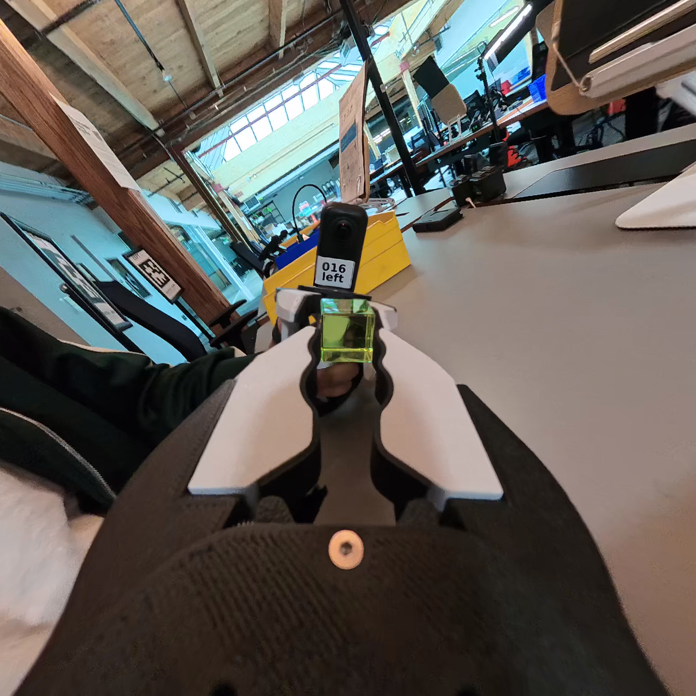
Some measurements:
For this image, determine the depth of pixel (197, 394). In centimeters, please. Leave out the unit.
36.3
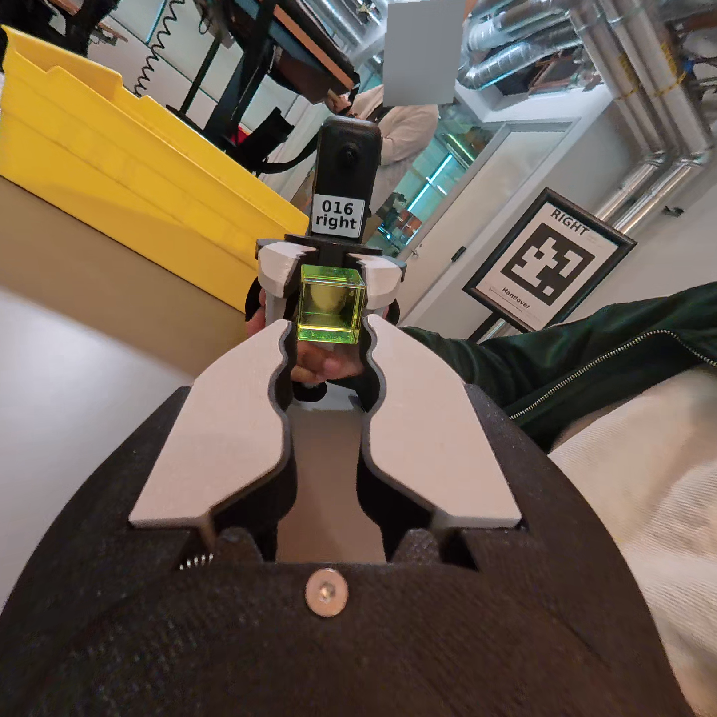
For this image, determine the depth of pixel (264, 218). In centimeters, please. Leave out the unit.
31.5
